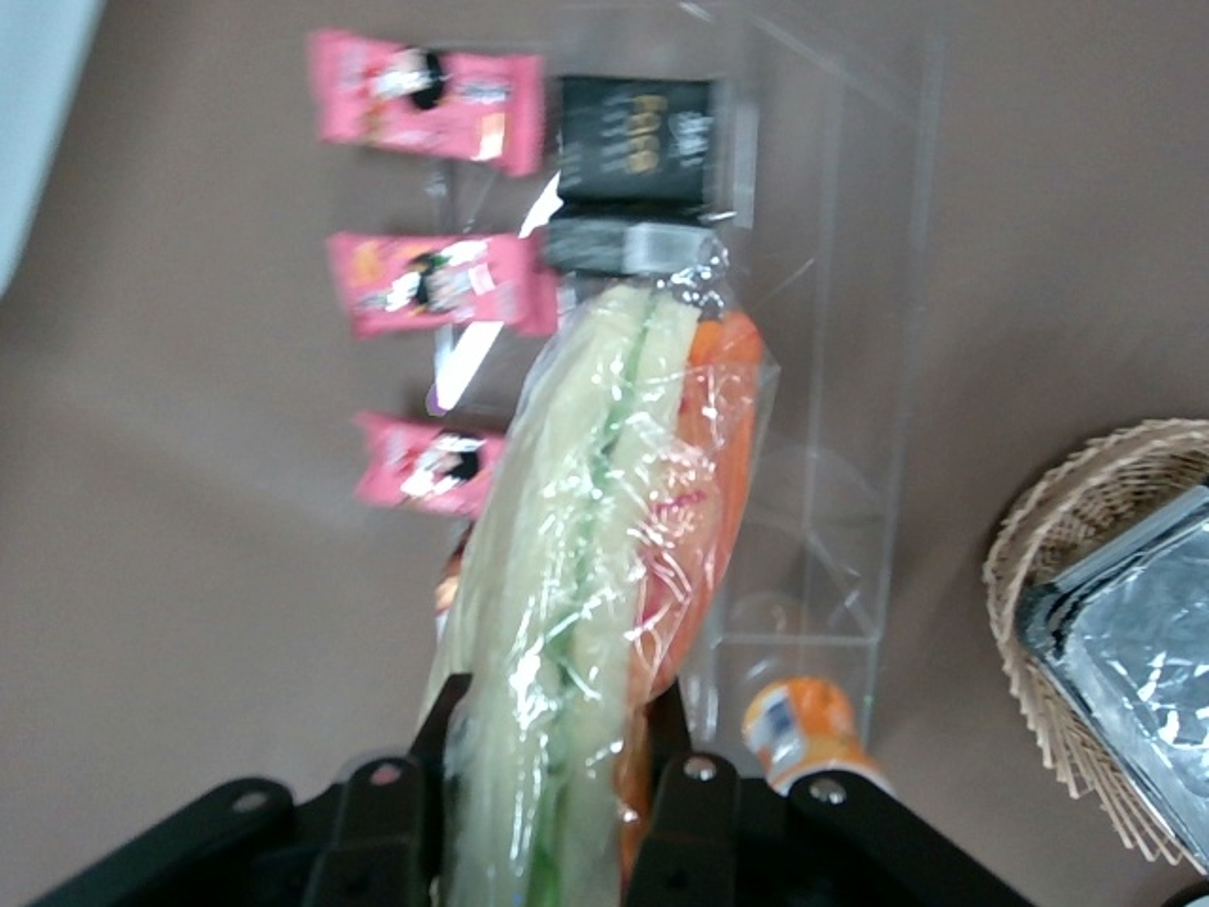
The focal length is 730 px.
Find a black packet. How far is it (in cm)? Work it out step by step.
Position in the image: (635, 140)
Opposite edges: (562, 140), (712, 147)
Size in the image = sqrt((712 - 562)^2 + (147 - 140)^2) = 150 px
Physical size ≈ 6.5 cm
Depth = focal length * physical size / size in the image = 730 * 6.5 / 150 = 31.6 cm
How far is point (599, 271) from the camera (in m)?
0.311
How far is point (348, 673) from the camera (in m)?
0.539
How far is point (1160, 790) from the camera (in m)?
0.432
